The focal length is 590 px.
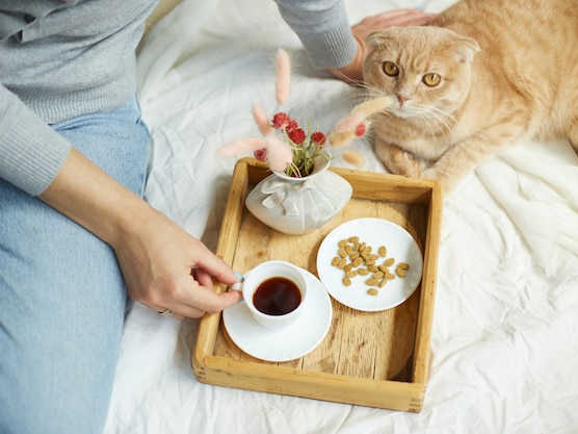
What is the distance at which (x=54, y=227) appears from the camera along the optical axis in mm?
998

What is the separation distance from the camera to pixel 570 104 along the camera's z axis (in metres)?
1.43

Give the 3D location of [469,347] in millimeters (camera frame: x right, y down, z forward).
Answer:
(349, 252, 1146)

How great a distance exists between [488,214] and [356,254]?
35cm

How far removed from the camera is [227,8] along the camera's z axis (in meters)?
1.71

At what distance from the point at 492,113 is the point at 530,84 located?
119 millimetres

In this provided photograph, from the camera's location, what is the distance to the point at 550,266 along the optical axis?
49.1 inches

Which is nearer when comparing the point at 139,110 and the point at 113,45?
the point at 113,45

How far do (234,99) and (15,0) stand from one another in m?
0.68

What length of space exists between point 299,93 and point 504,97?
502 mm

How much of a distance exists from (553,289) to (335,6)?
0.75 metres

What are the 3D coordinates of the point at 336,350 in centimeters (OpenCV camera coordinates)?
(9, 25, 111)

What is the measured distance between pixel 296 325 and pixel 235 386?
16cm

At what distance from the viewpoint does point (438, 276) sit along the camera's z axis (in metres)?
1.25

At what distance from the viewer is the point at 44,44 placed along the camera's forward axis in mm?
1005

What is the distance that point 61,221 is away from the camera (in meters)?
1.01

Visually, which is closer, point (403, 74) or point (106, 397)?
point (106, 397)

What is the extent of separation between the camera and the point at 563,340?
1.16 meters

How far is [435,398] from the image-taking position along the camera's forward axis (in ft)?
3.57

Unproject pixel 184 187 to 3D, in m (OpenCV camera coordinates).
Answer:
(-0.24, -0.07, 1.35)

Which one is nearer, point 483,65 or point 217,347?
point 217,347
